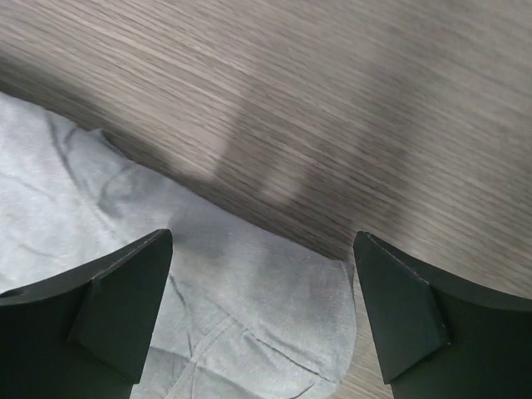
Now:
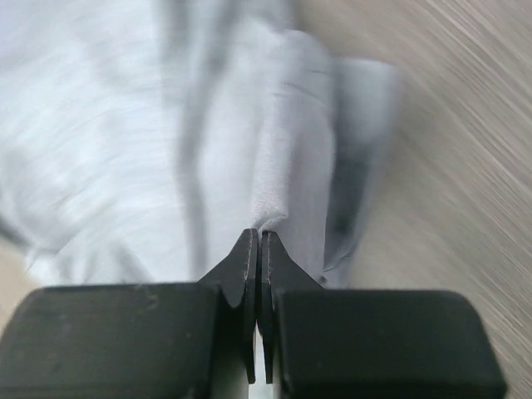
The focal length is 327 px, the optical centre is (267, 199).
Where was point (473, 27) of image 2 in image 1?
[186, 53]
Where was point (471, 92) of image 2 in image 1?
[222, 140]
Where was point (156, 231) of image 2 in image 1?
out of view
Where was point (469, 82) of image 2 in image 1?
[213, 128]
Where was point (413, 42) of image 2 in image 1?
[127, 98]
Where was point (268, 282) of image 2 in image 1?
on the gripper
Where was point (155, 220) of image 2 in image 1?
out of view
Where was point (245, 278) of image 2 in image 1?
on the gripper
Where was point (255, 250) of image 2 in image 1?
on the gripper
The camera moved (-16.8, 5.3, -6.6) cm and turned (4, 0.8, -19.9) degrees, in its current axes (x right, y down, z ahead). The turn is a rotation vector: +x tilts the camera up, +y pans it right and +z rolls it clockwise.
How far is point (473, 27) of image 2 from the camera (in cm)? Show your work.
Match in image 1: (186, 53)
Lens distortion: small
Without the rotation = (186, 53) rotated by (-4, -0.8, 19.9) degrees = (233, 60)
Parallax in x = 233 - 473 = -240 px
Pixels from centre = 233 - 267 = -34 px
Depth = (focal length * move right - pixels from centre * move ahead) / parallax = (327 * (-16.8) - (-34) * (-6.6)) / (-240) = (-5493.6 - 224.4) / (-240) = -5718 / (-240) = 23.8 cm
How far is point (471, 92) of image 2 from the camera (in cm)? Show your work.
Match in image 1: (222, 140)
Lens distortion: small
Without the rotation = (222, 140) rotated by (-4, -0.8, 19.9) degrees = (237, 150)
Parallax in x = 237 - 471 = -234 px
Pixels from centre = 237 - 267 = -30 px
Depth = (focal length * move right - pixels from centre * move ahead) / parallax = (327 * (-16.8) - (-30) * (-6.6)) / (-234) = (-5493.6 - 198) / (-234) = -5691.6 / (-234) = 24.3 cm
